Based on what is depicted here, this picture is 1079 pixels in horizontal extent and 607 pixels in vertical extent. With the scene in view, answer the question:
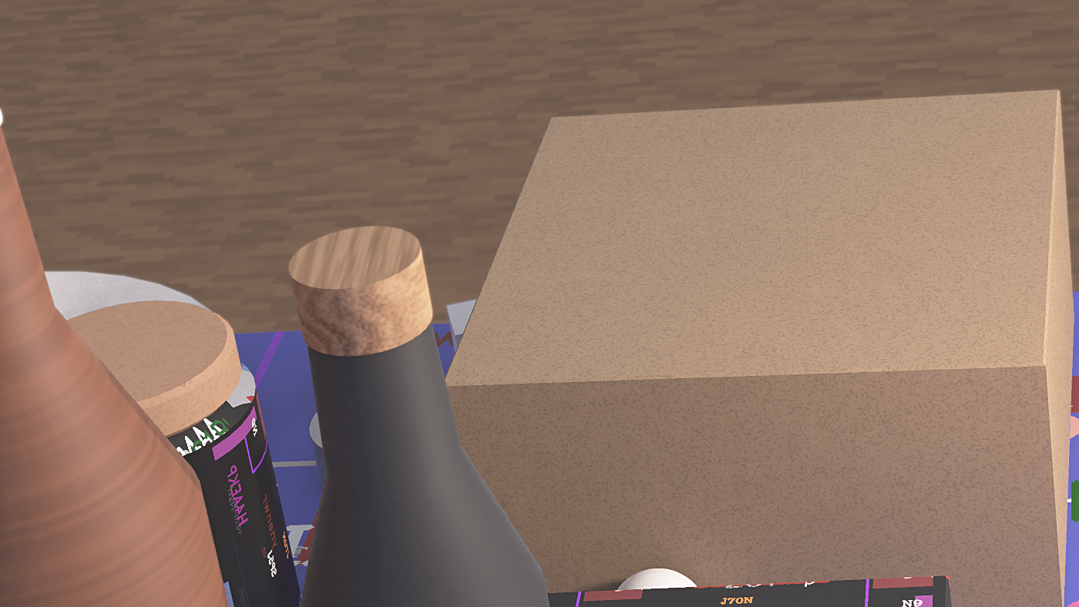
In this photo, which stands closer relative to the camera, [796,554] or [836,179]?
[796,554]

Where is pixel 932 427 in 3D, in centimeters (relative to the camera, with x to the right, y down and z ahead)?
(11.6, 3.7, 84.9)

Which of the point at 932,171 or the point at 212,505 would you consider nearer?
the point at 212,505

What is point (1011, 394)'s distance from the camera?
33.04 inches

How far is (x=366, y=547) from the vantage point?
0.656 meters

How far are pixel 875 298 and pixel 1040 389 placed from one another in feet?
0.221

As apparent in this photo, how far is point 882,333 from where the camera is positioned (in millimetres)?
861

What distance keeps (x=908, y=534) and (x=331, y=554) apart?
0.261 m

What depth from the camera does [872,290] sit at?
2.909 feet

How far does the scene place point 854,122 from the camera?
0.996 m

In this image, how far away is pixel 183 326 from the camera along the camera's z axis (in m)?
0.902

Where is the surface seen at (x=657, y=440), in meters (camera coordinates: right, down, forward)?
(0.036, 0.041, 0.869)

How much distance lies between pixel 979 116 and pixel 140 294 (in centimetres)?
34.0

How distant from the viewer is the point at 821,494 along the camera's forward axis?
86.8 cm

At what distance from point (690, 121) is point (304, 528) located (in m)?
0.198

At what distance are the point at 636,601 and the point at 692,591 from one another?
1.6 centimetres

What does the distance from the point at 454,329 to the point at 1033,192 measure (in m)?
0.232

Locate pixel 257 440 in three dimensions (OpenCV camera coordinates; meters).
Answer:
(-0.088, 0.043, 0.899)

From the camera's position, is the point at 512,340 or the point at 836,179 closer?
the point at 512,340

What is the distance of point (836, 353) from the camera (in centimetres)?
85.5

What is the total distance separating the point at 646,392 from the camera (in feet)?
2.826
